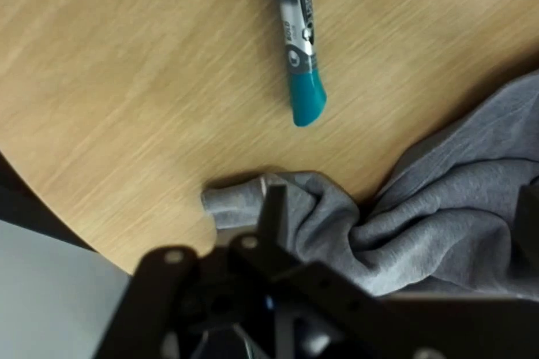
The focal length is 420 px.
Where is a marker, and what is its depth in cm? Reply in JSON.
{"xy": [308, 97], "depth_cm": 23.9}
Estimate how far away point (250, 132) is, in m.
0.270
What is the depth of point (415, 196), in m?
0.306
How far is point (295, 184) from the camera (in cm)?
30.3
